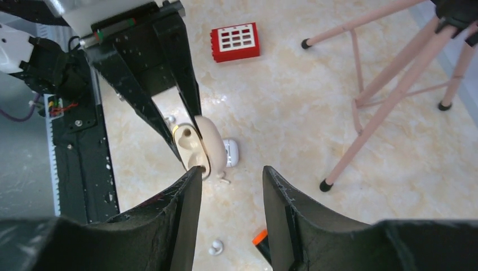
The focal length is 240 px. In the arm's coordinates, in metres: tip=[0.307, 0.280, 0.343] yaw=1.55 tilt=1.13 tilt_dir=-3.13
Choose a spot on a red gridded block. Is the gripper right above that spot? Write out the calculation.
Red gridded block: at (234, 39)
Spot straight below the gripper: (247, 192)
Gap right in the image ~ -0.023 m
Gap up in the image ~ 0.310 m
Image right, in the arm's axes = (cos(yaw), sin(yaw)) = (cos(1.55), sin(1.55)) = (0.021, 1.000)
Image up, in the arm's axes = (-sin(yaw), cos(yaw)) = (-1.000, 0.021)
Move = gap right * image right + gap up * image up = -0.023 * (0.021, 1.000) + 0.310 * (-1.000, 0.021) = (-0.310, -0.016) m
Goal = tip + move = (0.307, 0.280) + (-0.310, -0.016) = (-0.003, 0.264) m
Length of the move = sqrt((-0.310)**2 + (-0.016)**2) = 0.310 m
Lined up (within 0.02 m)? 0.310 >= 0.02, so no
